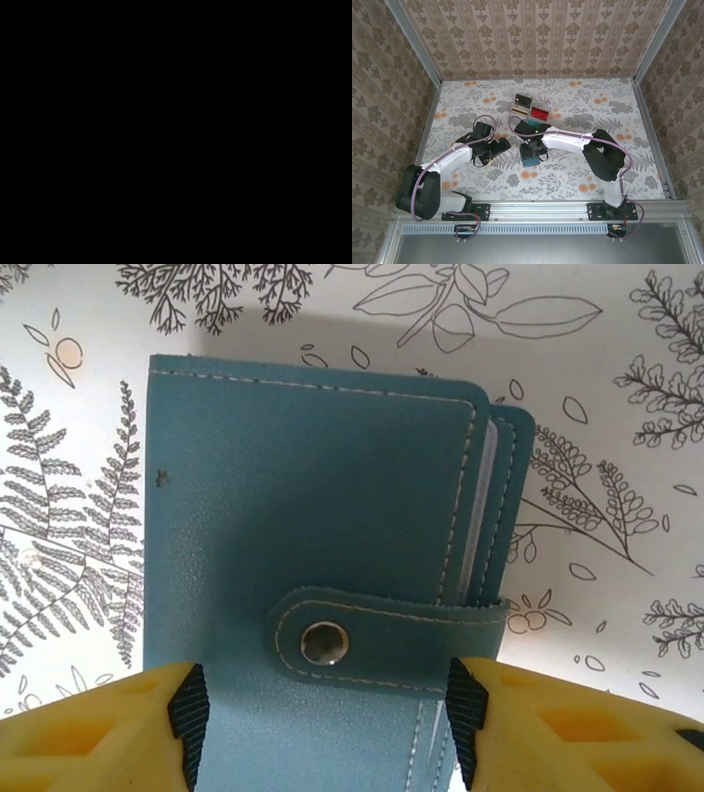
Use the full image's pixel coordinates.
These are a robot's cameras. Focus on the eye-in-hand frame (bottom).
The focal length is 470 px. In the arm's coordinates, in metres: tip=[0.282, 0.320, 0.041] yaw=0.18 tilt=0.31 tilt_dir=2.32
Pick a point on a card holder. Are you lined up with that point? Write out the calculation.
Card holder: pixel (317, 527)
Spot straight below the gripper: (328, 675)
Gap right in the image ≈ -0.002 m
Gap up in the image ≈ 0.031 m
Image right, in the arm's axes = (cos(yaw), sin(yaw)) = (cos(0.18), sin(0.18)) = (0.984, 0.179)
Image up, in the arm's axes = (-sin(yaw), cos(yaw)) = (-0.179, 0.984)
Move = gap right · image right + gap up · image up = -0.002 · (0.984, 0.179) + 0.031 · (-0.179, 0.984) = (-0.008, 0.030) m
Goal = tip + move = (0.282, 0.320) + (-0.008, 0.030) = (0.274, 0.350) m
Length of the move = √((-0.008)² + 0.030²) = 0.031 m
Lined up (within 0.02 m)? 0.031 ≥ 0.02, so no
